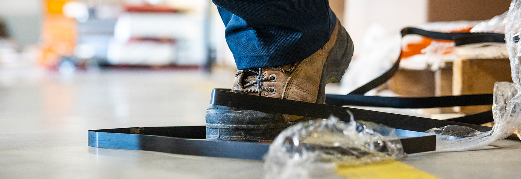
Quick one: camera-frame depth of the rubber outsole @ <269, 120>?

Close to 75.5 cm.

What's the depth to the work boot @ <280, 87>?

Approximately 77.7 cm.

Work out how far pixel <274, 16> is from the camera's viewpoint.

I'd estimate 78.2 cm.

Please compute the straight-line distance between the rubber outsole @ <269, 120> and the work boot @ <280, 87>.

My estimate is 6.0 cm.

